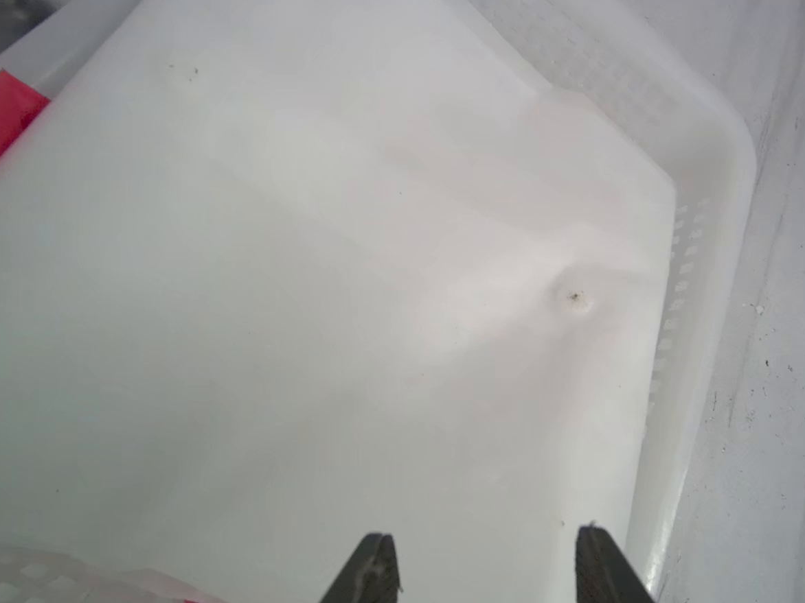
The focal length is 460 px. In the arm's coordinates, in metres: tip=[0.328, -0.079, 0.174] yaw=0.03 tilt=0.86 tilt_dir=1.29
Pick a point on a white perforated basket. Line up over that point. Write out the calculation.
White perforated basket: pixel (734, 158)
Where the gripper would land: (365, 491)
Offset right in the image: about 0.167 m
Offset up in the image: about 0.153 m
Image right, in the arm's axes = (cos(yaw), sin(yaw)) = (cos(0.03), sin(0.03)) = (1.000, 0.030)
Image up, in the arm's axes = (-sin(yaw), cos(yaw)) = (-0.030, 1.000)
Move = offset right * image right + offset up * image up = 0.167 * (1.000, 0.030) + 0.153 * (-0.030, 1.000) = (0.162, 0.158) m
Target = tip + move = (0.328, -0.079) + (0.162, 0.158) = (0.490, 0.079) m
Distance to move = sqrt(0.162^2 + 0.158^2) = 0.226 m
Lined up to begin with (within 0.02 m)? 0.226 >= 0.02, so no
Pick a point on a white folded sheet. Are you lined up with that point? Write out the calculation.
White folded sheet: pixel (292, 272)
Where the gripper would land: (365, 491)
Offset right in the image: about -0.043 m
Offset up in the image: about 0.078 m
Image right, in the arm's axes = (cos(yaw), sin(yaw)) = (cos(0.03), sin(0.03)) = (1.000, 0.030)
Image up, in the arm's axes = (-sin(yaw), cos(yaw)) = (-0.030, 1.000)
Move = offset right * image right + offset up * image up = -0.043 * (1.000, 0.030) + 0.078 * (-0.030, 1.000) = (-0.045, 0.077) m
Target = tip + move = (0.328, -0.079) + (-0.045, 0.077) = (0.283, -0.002) m
Distance to move = sqrt((-0.045)^2 + 0.077^2) = 0.089 m
Lined up (within 0.02 m)? 0.089 >= 0.02, so no
